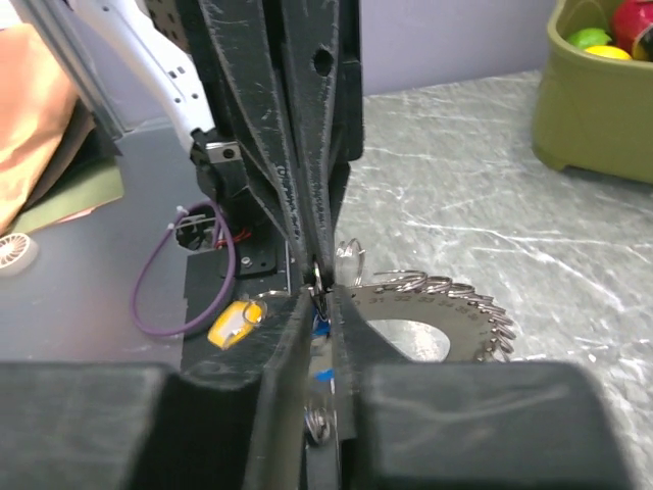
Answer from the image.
**At what distance from the camera does pixel <612, 249> appear? Tell me briefly.**
Looks like 0.458 m.

**What is the direct line distance between pixel <380, 96> and pixel <513, 151>? Tell me briefly.**
I'd say 0.254 m.

**what depth is pixel <513, 151> at
Tell me briefly.**
It's about 0.581 m away.

**Compute the depth of pixel <380, 96> in camera coordinates. Tell me briefly.**
0.708 m from the camera.

**Estimate how far pixel <36, 345> lies from pixel <254, 180> in the physical scene. Tell me briefly.**
Estimated: 0.434 m.

**depth of pixel <488, 271>
Tell me briefly.**
I'd say 0.459 m.

**the depth at pixel <36, 345>? Tell me briefly.**
I'd estimate 0.459 m.

**Which one is farther, camera-wise: pixel <254, 180> or pixel <186, 105>? Tell me briefly.**
Pixel <186, 105>, I'd say.

